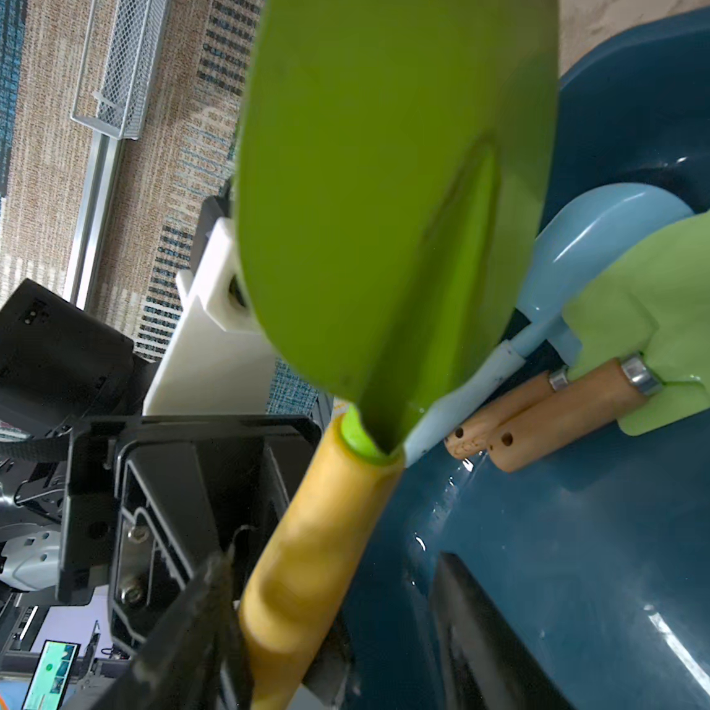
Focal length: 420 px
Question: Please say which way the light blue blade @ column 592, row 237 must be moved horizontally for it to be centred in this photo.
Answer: left

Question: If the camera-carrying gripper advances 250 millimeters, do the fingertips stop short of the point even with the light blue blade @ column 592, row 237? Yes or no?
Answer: no

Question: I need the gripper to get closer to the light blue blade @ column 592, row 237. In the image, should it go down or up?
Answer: up

